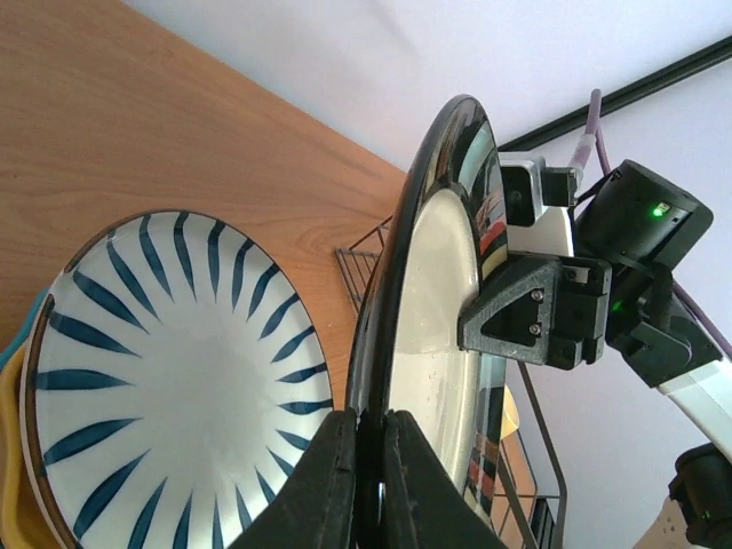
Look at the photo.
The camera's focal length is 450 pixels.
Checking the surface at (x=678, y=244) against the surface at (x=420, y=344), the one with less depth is the surface at (x=420, y=344).
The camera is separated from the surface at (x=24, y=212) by 232 millimetres.
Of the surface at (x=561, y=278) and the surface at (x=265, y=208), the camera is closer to the surface at (x=561, y=278).
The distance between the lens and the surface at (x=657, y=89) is 856 millimetres.
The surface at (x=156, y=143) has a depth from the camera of 333 millimetres.
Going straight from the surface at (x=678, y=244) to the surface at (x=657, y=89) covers 738 millimetres.
